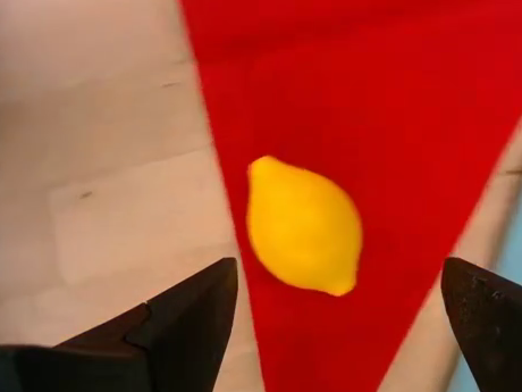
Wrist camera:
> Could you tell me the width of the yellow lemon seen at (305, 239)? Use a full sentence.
To grasp the yellow lemon seen at (305, 239), the gripper must open about 4.6 centimetres.
